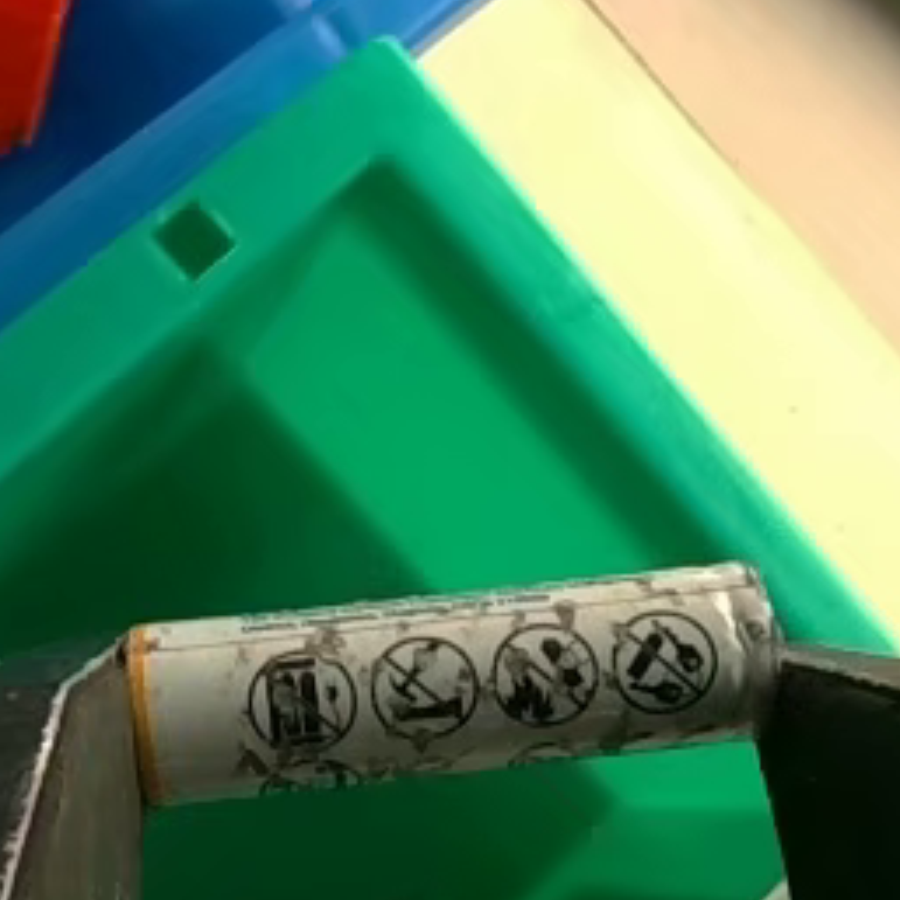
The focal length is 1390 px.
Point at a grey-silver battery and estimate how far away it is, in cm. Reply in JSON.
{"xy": [341, 695], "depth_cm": 10.1}
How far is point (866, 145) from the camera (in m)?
0.239
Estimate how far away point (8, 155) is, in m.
0.191
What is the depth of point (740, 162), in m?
0.231
